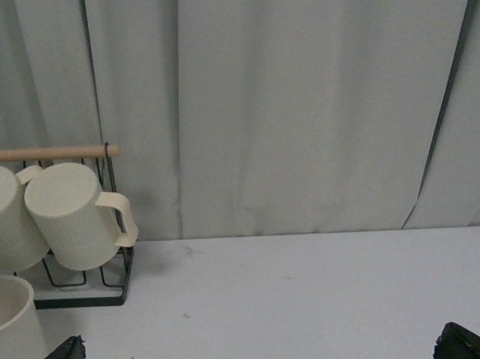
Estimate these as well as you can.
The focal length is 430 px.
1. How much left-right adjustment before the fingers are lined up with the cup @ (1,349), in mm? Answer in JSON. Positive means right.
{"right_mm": -184}
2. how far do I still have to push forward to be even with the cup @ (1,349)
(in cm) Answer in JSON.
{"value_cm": 19.4}
